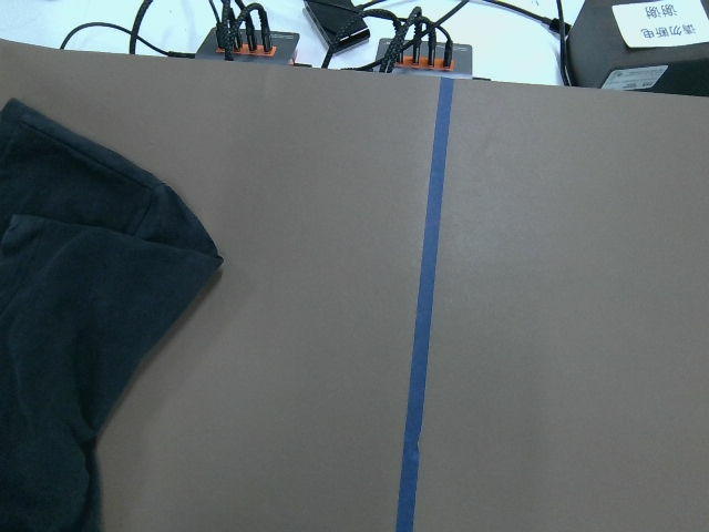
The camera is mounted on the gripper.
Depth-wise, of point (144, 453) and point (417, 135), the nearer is point (144, 453).
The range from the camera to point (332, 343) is 0.333 metres.
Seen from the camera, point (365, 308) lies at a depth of 0.340 metres.
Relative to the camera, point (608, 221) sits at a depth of 0.354 metres.
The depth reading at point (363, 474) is 0.306 metres.
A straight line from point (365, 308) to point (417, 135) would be 0.137 metres long.
